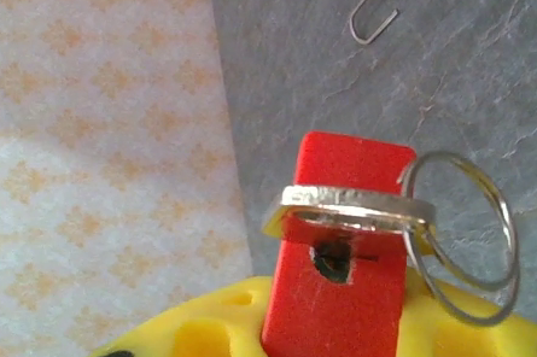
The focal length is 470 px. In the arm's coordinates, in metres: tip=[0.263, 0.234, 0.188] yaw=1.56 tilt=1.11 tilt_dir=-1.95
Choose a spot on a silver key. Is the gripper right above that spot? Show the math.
Silver key: pixel (348, 205)
Where the gripper would land: right of the picture
Error right in the picture ~ 0.026 m (measured parallel to the ground, though from here the point appears left of the landing spot)
Error up in the picture ~ 0.028 m
Picture right, in the arm's axes = (cos(yaw), sin(yaw)) = (cos(1.56), sin(1.56)) = (0.011, 1.000)
Picture up, in the arm's axes = (-sin(yaw), cos(yaw)) = (-1.000, 0.011)
Move = error right * picture right + error up * picture up = 0.026 * (0.011, 1.000) + 0.028 * (-1.000, 0.011) = (-0.028, 0.026) m
Goal = tip + move = (0.263, 0.234) + (-0.028, 0.026) = (0.235, 0.260) m
Length of the move = sqrt((-0.028)**2 + 0.026**2) = 0.038 m
Lined up (within 0.02 m)? 0.038 >= 0.02, so no
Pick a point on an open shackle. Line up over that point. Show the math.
Open shackle: pixel (372, 25)
Where the gripper would land: right of the picture
Error right in the picture ~ -0.243 m
Error up in the picture ~ 0.075 m
Picture right, in the arm's axes = (cos(yaw), sin(yaw)) = (cos(1.56), sin(1.56)) = (0.011, 1.000)
Picture up, in the arm's axes = (-sin(yaw), cos(yaw)) = (-1.000, 0.011)
Move = error right * picture right + error up * picture up = -0.243 * (0.011, 1.000) + 0.075 * (-1.000, 0.011) = (-0.078, -0.242) m
Goal = tip + move = (0.263, 0.234) + (-0.078, -0.242) = (0.185, -0.008) m
Length of the move = sqrt((-0.078)**2 + (-0.242)**2) = 0.254 m
Already lined up (within 0.02 m)? 0.254 >= 0.02, so no
